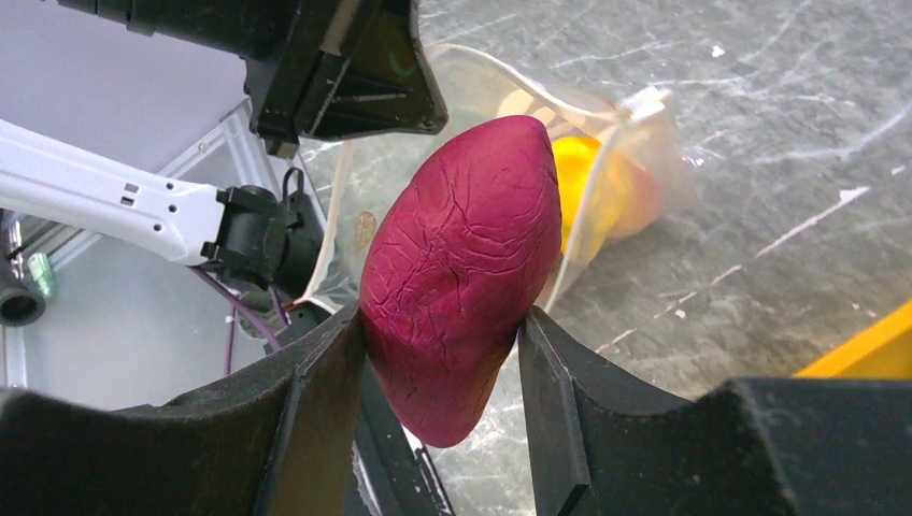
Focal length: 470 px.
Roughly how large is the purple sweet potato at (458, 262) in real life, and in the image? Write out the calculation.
True span ≈ 9.3 cm
Opposite edges: (390, 403), (529, 117)
Span in pixels = sqrt((529 - 390)^2 + (403 - 117)^2) = 318 px
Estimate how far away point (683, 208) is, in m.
0.414
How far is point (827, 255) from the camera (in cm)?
36.5
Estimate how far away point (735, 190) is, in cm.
40.3
